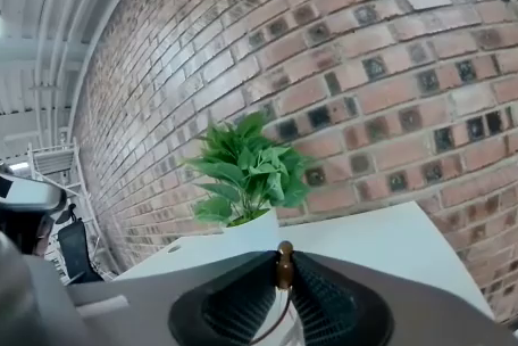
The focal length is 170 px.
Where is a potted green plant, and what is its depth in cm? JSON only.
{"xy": [258, 173], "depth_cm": 26.4}
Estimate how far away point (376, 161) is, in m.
0.335
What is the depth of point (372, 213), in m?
0.351
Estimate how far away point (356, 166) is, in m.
0.353
